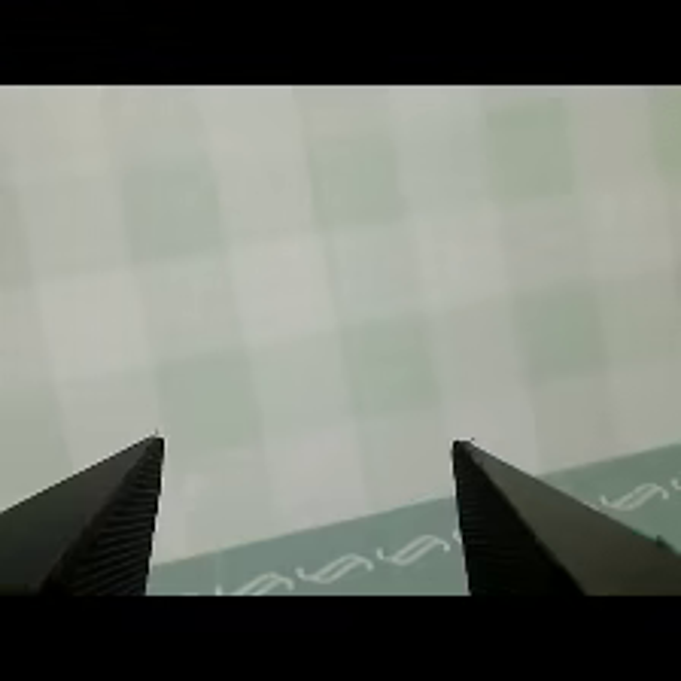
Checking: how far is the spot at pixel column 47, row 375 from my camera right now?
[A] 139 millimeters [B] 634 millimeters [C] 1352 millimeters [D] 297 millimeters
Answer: [D]
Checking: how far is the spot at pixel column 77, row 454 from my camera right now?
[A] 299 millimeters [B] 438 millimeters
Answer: [A]
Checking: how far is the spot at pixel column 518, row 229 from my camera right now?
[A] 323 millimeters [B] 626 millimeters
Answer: [A]
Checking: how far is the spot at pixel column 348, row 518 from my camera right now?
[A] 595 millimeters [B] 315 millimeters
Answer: [B]
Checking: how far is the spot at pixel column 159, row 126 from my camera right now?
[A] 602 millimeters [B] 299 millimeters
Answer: [B]
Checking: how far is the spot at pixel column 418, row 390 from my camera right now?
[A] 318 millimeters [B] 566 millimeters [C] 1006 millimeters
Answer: [A]
